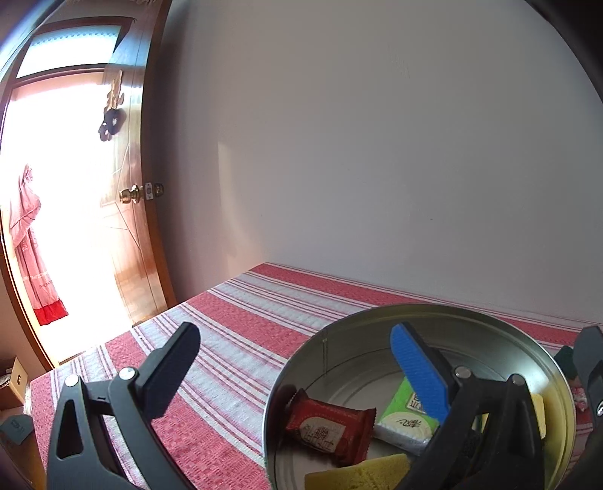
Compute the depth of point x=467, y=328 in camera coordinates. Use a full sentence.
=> Point x=467, y=328 lies at roughly 19.3 cm from the camera.
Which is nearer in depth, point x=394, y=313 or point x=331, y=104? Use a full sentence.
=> Checking point x=394, y=313 against point x=331, y=104, the one with less depth is point x=394, y=313.
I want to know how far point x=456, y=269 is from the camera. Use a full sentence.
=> Seen from the camera, point x=456, y=269 lies at a depth of 32.5 cm.
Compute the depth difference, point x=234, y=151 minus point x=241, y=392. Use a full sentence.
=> From the camera, point x=234, y=151 is more distant than point x=241, y=392 by 30.9 cm.
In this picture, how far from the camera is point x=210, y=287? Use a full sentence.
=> Seen from the camera, point x=210, y=287 lies at a depth of 73.7 cm.
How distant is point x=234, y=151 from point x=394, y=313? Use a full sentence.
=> Point x=394, y=313 and point x=234, y=151 sit about 49.7 cm from each other.
